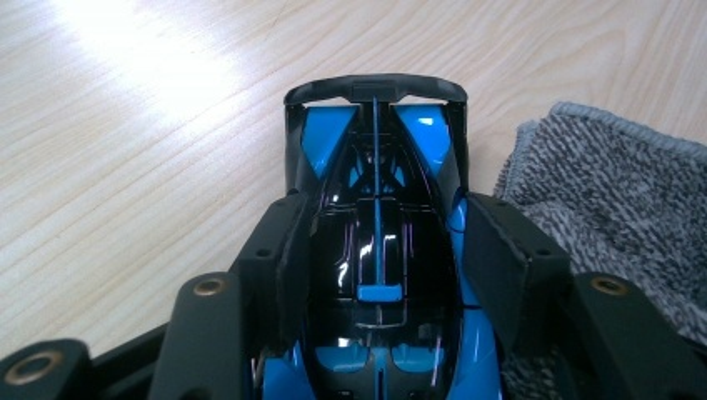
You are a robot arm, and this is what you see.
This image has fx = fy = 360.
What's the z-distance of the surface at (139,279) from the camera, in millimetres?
134 millimetres.

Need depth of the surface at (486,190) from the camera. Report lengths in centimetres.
15 centimetres.

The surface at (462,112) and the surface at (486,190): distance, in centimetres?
4 centimetres.

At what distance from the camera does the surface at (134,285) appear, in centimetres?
13 centimetres.

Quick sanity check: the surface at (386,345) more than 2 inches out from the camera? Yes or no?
Yes.

